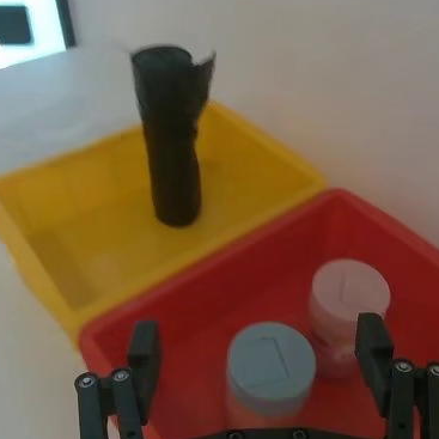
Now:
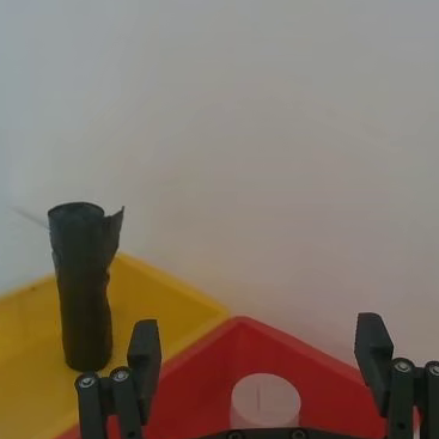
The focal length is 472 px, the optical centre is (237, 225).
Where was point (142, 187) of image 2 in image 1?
[246, 27]
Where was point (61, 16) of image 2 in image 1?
out of view
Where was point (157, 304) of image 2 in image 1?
[251, 162]
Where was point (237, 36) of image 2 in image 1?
out of view
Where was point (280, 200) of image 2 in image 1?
[406, 53]
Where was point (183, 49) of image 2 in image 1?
out of view
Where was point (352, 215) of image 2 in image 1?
out of view
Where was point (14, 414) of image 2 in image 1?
[105, 259]
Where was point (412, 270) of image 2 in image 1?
out of view
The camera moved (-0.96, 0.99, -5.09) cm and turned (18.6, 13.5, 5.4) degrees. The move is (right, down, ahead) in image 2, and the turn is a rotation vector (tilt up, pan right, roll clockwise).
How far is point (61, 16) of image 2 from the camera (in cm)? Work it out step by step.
In image 1: out of view, so can't triangulate
Estimated depth ≈ 57.1 cm
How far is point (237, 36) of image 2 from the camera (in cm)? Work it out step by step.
In image 1: out of view, so can't triangulate
Estimated depth ≈ 45.3 cm
